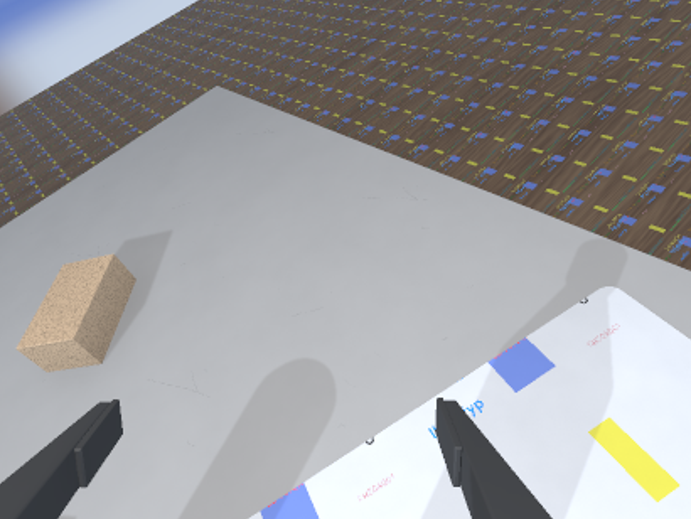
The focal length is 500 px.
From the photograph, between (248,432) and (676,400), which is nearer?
(676,400)

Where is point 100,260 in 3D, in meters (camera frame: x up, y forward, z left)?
(-0.001, 0.539, 0.268)

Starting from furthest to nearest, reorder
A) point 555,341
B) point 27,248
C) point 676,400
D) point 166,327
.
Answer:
point 27,248
point 166,327
point 555,341
point 676,400

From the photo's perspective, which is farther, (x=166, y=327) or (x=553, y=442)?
(x=166, y=327)

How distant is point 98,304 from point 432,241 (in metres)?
0.342

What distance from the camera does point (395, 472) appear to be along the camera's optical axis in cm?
34.9

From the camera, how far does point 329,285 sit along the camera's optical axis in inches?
18.95

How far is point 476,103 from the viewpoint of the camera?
1.995 meters

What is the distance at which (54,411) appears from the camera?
0.474m

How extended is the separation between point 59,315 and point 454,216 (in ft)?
1.330

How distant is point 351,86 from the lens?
239.2cm

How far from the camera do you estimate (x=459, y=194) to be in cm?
51.4

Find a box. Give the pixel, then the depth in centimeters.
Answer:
(78, 314), 48.8 centimeters

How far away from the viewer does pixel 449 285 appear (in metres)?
0.441

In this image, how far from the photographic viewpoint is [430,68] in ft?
7.514

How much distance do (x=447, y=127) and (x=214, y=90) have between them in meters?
1.263

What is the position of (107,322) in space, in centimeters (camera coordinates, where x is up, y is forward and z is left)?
(-6.5, 51.4, 24.7)

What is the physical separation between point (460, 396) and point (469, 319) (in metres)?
0.068
